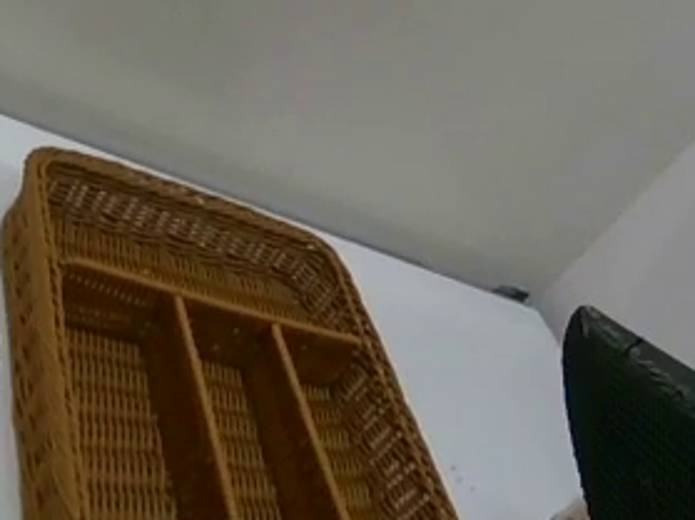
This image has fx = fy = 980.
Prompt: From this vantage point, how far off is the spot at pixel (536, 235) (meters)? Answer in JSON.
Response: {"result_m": 1.165}

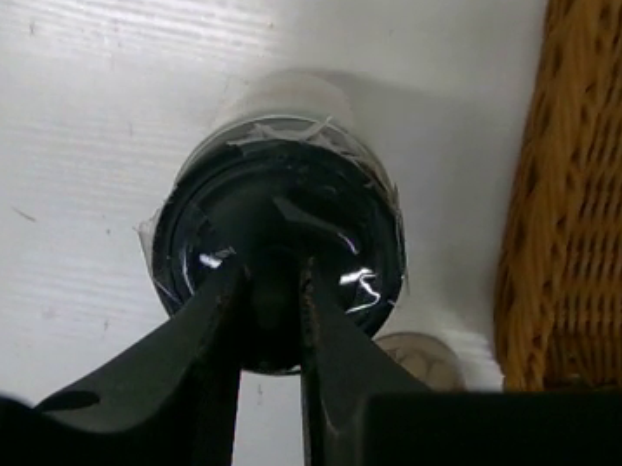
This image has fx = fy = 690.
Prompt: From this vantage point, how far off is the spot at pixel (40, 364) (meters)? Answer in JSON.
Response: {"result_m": 0.351}

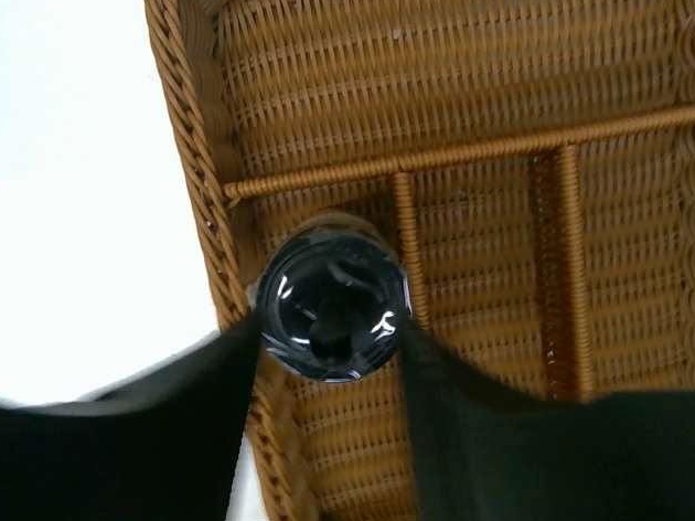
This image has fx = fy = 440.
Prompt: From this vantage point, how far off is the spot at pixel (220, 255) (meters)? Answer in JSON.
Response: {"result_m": 0.224}

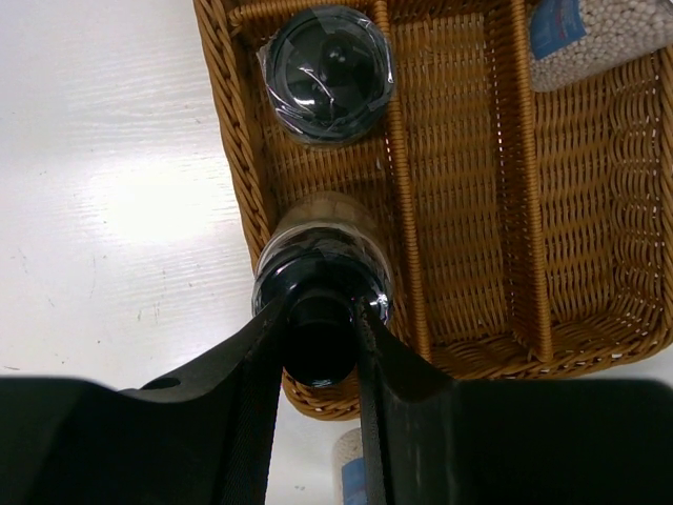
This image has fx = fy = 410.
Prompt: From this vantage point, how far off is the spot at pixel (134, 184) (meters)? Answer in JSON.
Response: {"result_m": 0.311}

